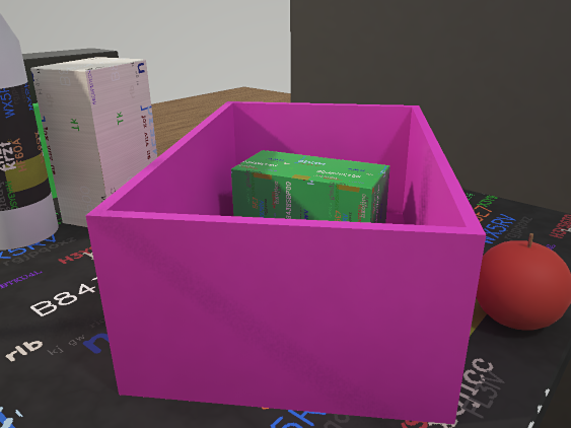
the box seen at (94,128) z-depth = 47.3 cm
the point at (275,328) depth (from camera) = 27.2 cm
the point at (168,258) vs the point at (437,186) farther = the point at (437,186)
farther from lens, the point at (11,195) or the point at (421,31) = the point at (421,31)
